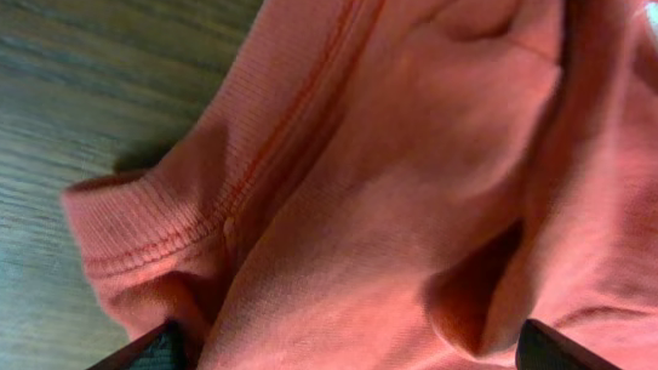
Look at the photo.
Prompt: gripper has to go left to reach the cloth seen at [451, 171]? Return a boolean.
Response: False

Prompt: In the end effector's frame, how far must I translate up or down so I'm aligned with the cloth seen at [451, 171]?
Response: Up 34 millimetres

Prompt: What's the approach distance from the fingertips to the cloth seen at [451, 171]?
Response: ~25 millimetres

